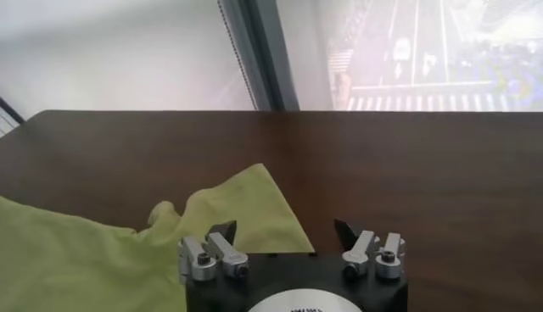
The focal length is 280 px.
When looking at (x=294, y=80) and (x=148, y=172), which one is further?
(x=294, y=80)

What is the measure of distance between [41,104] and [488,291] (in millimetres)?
1193

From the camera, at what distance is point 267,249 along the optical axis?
252 mm

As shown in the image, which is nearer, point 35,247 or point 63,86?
point 35,247

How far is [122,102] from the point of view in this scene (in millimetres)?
782

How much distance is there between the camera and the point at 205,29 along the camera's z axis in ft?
1.836

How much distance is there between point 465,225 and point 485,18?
364 mm

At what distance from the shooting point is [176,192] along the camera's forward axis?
1.109 feet

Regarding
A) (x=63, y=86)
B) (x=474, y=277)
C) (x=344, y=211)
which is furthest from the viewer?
(x=63, y=86)

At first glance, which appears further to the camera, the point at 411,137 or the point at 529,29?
the point at 529,29

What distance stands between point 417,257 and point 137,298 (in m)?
0.234

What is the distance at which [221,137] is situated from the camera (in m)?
0.407

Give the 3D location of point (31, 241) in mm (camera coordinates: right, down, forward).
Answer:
(-279, 92, 319)

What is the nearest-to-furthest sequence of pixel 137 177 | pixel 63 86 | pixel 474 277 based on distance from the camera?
pixel 474 277
pixel 137 177
pixel 63 86

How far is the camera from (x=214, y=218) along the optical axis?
11.40 inches

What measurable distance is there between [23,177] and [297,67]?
1.709 ft

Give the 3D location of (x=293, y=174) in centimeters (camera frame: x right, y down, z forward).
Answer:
(2.2, 1.5, 31.4)

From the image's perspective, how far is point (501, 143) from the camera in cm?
27.8

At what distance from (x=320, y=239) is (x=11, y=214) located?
1.308ft

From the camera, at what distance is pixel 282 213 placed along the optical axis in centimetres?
27.4

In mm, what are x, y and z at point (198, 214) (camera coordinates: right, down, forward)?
(-79, 55, 292)

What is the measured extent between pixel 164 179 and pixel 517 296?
1.175ft

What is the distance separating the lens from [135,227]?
1.009ft
